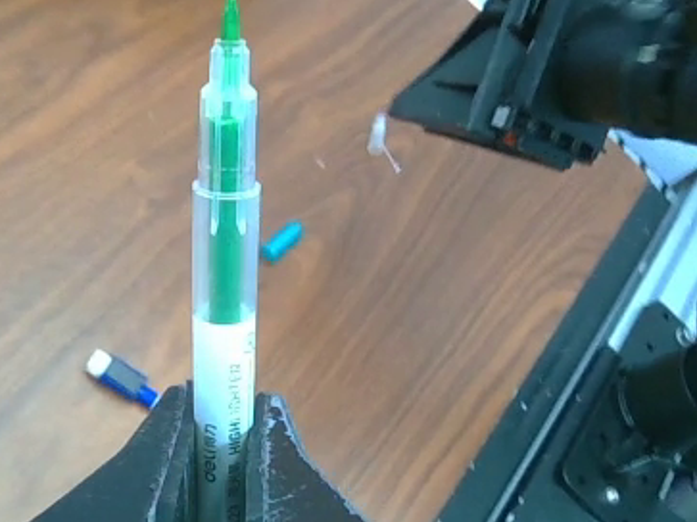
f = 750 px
The spot at (196, 47) sits deeper in the scene than the spot at (158, 194), by 0.07 meters.
The distance between the lens and the spot at (409, 451) is 0.46 meters.
The spot at (48, 238) has a depth from the camera of 0.40 meters.
Looking at the spot at (632, 425) and the spot at (386, 33), the one further back is the spot at (386, 33).
Between the spot at (48, 238) and the spot at (386, 33), the distance is 0.34 meters.
The spot at (463, 185) is at a depth of 0.59 meters.
The spot at (409, 451) and the spot at (463, 185) are 0.22 meters apart.
